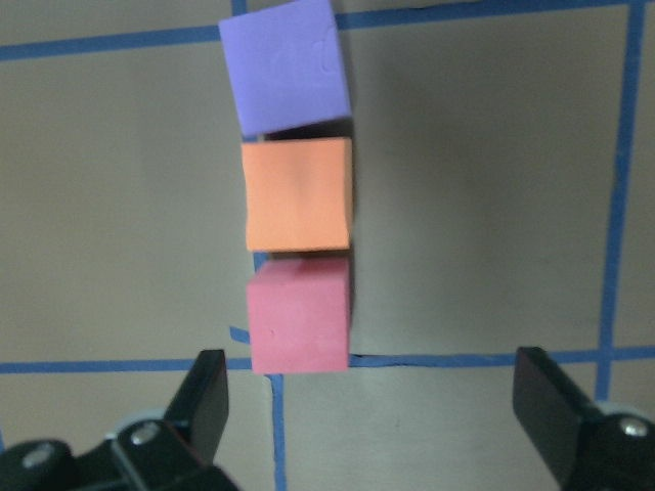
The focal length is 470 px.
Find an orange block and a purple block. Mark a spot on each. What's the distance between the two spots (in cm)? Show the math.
Orange block: pixel (299, 179), depth ~ 25.6 cm
Purple block: pixel (282, 51), depth ~ 23.3 cm
Gap across the image ~ 6.0 cm
Depth gap = 25.6 - 23.3 = 2.3 cm
Distance = sqrt(gap across the image**2 + depth gap**2) = sqrt(6.0**2 + 2.3**2) = 6.4 cm
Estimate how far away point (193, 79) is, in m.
0.30
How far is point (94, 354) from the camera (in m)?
0.34
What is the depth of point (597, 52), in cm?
27.6
